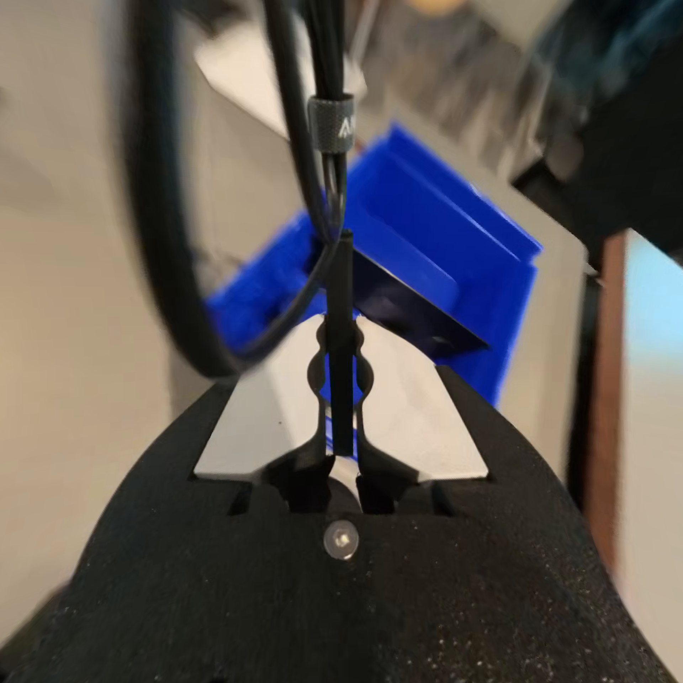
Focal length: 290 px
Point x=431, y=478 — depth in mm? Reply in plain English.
It's about 62 mm away.

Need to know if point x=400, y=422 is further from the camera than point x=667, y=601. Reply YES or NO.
NO.

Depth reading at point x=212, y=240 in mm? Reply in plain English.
That's 298 mm.

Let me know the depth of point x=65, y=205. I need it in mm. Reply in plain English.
Its depth is about 259 mm.

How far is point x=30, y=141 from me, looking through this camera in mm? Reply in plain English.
About 266 mm.

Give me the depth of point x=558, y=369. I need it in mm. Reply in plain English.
Around 420 mm.

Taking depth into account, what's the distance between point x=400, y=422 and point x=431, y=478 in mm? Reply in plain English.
It's about 16 mm.

